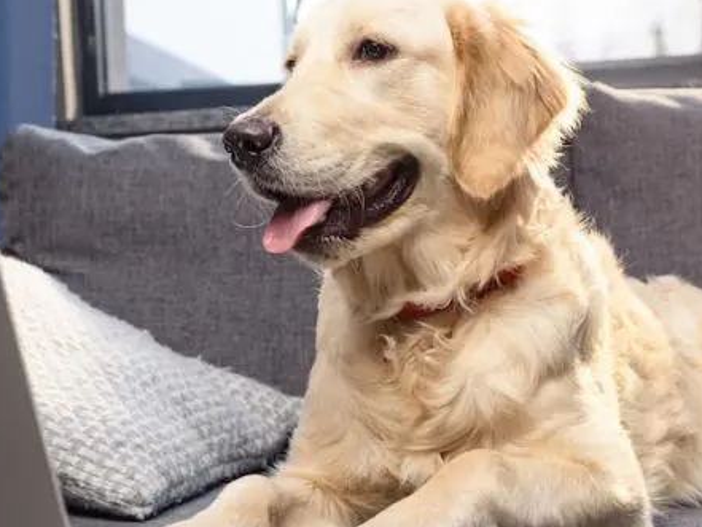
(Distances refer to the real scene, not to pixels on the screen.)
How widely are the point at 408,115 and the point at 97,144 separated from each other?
95cm

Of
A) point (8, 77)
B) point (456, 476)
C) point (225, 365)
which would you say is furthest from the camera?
point (8, 77)

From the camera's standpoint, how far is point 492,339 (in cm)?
160

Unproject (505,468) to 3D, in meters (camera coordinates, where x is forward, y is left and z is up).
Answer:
(1.45, -0.16, -0.21)

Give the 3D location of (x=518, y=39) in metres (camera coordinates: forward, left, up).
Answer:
(1.73, -0.20, 0.27)

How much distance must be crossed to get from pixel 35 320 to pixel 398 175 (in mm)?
535

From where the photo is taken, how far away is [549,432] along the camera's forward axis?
156cm

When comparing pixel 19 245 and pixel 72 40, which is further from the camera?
pixel 72 40

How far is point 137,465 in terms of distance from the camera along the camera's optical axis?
175 centimetres

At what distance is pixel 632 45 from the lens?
3.25m

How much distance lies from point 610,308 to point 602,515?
42 centimetres

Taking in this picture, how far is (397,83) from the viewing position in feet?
5.55

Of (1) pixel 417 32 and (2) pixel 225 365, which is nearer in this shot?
(1) pixel 417 32

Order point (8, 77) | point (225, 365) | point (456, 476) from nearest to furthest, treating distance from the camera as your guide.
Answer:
point (456, 476)
point (225, 365)
point (8, 77)

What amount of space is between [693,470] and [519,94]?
0.57 m

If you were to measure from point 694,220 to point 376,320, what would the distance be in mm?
784

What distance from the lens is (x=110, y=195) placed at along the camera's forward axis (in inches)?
92.9

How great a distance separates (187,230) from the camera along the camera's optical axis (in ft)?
7.61

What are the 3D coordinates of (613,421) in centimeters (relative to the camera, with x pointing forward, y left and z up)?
(163, -30, -18)

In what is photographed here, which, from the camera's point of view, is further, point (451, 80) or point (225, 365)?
point (225, 365)

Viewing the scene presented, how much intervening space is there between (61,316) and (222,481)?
32cm

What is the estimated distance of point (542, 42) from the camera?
5.78ft

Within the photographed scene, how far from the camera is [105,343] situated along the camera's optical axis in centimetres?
194
